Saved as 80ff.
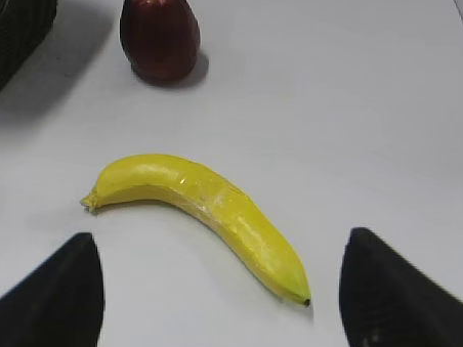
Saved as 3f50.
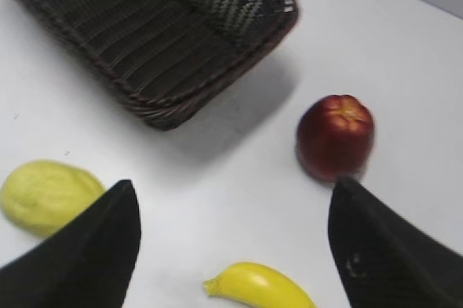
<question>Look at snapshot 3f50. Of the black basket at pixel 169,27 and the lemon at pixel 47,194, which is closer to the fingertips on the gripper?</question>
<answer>lemon</answer>
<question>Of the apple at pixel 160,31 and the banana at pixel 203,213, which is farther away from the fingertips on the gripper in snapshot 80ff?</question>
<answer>apple</answer>
